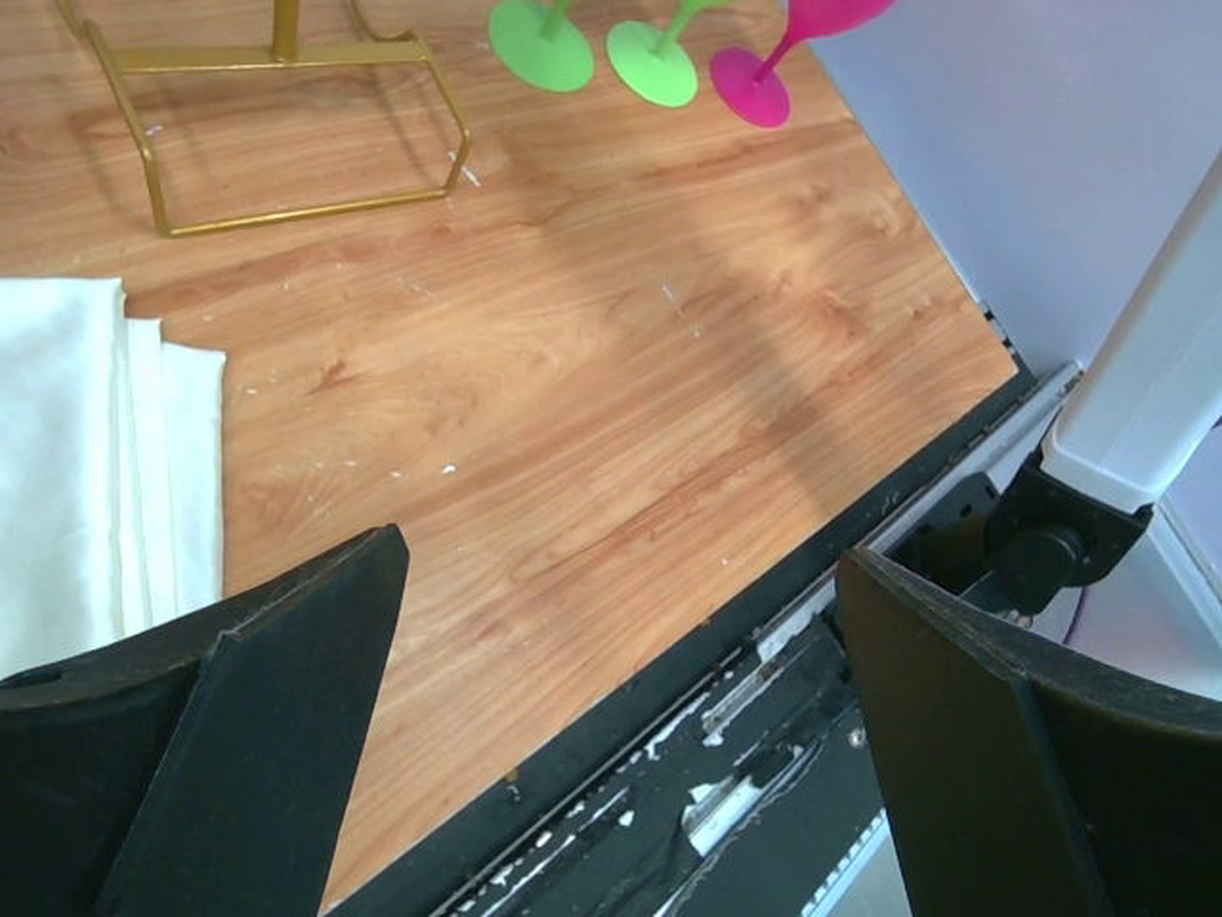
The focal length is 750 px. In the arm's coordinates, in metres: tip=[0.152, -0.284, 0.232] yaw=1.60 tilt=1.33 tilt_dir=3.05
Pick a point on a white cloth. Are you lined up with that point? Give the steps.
White cloth: at (107, 409)
Going straight down, the gripper lands at: (401, 688)
Offset right in the image ≈ -0.134 m
Offset up in the image ≈ 0.090 m
Image right, in the arm's axes = (cos(yaw), sin(yaw)) = (cos(1.60), sin(1.60)) = (-0.029, 1.000)
Image up, in the arm's axes = (-sin(yaw), cos(yaw)) = (-1.000, -0.029)
Move = offset right * image right + offset up * image up = -0.134 * (-0.029, 1.000) + 0.090 * (-1.000, -0.029) = (-0.086, -0.137) m
Target = tip + move = (0.152, -0.284) + (-0.086, -0.137) = (0.066, -0.421) m
Distance to move = sqrt((-0.086)^2 + (-0.137)^2) = 0.162 m
Lined up (within 0.02 m)? 0.162 >= 0.02, so no
